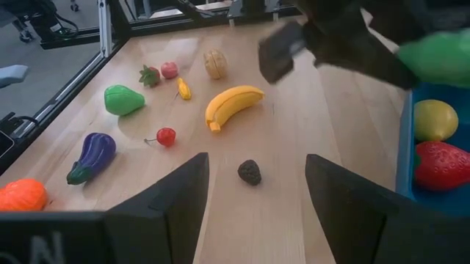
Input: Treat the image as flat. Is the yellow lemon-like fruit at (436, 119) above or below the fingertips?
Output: In the image, the yellow lemon-like fruit at (436, 119) is above the fingertips.
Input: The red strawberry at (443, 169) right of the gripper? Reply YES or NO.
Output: YES
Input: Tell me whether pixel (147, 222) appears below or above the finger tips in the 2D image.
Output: In the 2D image, pixel (147, 222) is below the finger tips.
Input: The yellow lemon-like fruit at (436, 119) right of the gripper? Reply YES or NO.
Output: YES
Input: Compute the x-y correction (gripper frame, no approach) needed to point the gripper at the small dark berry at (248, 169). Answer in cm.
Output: The gripper should go 0.5 cm right and 7.3 cm down.
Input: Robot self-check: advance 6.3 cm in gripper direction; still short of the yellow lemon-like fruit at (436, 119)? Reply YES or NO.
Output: YES
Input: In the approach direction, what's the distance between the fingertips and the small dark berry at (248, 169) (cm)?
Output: It's 13.1 cm.
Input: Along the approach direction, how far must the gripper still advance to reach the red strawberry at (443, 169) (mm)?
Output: Around 80 mm to go.
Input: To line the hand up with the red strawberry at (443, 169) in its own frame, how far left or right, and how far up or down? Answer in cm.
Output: The alignment correction needed for the red strawberry at (443, 169) in the tool frame is 16.6 cm right and 4.5 cm down.
